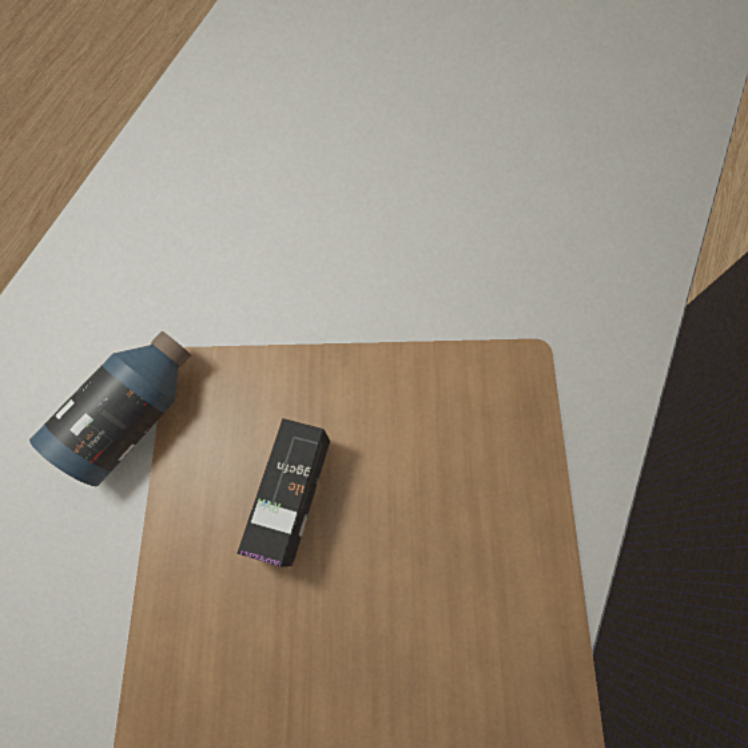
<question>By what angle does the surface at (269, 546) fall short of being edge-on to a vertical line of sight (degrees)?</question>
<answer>90°</answer>
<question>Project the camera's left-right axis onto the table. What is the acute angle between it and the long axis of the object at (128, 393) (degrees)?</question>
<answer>53°</answer>
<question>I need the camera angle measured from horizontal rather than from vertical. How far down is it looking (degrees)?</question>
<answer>70°</answer>
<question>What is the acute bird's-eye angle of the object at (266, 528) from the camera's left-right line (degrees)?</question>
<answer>75°</answer>
